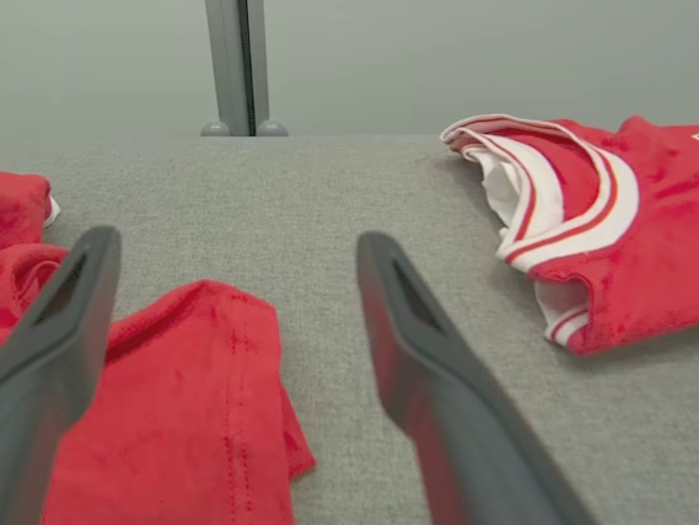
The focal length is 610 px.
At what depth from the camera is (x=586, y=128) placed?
0.373 m

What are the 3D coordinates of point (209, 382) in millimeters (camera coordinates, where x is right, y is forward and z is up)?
(-48, 205, -41)

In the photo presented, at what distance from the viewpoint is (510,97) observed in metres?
0.694

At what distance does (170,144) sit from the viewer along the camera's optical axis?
420mm

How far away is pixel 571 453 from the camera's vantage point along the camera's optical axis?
22.4 centimetres

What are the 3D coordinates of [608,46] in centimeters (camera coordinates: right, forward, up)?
(26.7, 65.7, 22.6)

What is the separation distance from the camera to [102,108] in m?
0.699

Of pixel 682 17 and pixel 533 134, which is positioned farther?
pixel 682 17

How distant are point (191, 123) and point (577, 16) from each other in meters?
0.440

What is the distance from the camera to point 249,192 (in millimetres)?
353

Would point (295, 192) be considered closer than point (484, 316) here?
No

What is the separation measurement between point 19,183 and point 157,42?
17.56 inches

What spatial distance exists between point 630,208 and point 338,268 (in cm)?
13.7

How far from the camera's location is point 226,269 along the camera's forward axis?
0.290 m

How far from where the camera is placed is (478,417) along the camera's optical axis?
0.077 m

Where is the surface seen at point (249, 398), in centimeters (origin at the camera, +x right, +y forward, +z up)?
(-3.3, 19.8, -4.5)

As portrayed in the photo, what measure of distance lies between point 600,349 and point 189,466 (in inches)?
6.08

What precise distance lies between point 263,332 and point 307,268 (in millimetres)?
77

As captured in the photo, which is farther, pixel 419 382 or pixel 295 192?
pixel 295 192

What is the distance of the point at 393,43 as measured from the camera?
0.656 m

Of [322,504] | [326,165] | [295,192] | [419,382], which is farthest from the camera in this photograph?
[326,165]

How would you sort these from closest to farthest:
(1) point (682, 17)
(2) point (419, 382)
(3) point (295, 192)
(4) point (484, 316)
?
(2) point (419, 382)
(4) point (484, 316)
(3) point (295, 192)
(1) point (682, 17)

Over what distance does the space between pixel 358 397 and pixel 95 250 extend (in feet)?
0.520
